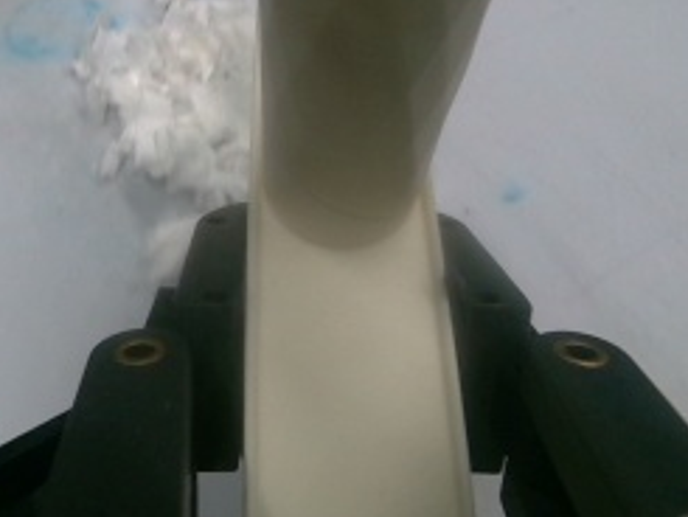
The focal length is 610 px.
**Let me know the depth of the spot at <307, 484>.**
7.2 centimeters

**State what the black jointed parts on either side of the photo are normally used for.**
Gripping and holding things

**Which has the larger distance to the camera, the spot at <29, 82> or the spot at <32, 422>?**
the spot at <29, 82>

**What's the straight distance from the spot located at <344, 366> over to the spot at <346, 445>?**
1.0 centimeters

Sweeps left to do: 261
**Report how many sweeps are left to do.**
261 sweeps

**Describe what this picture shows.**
Black gripper jaws sit on either side of a long cream-coloured object with a rounded upper part, above a pale surface with blue marks and a pile of white, fluffy-looking scraps.

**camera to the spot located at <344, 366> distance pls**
8.1 centimeters

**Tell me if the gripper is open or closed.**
Closed around something

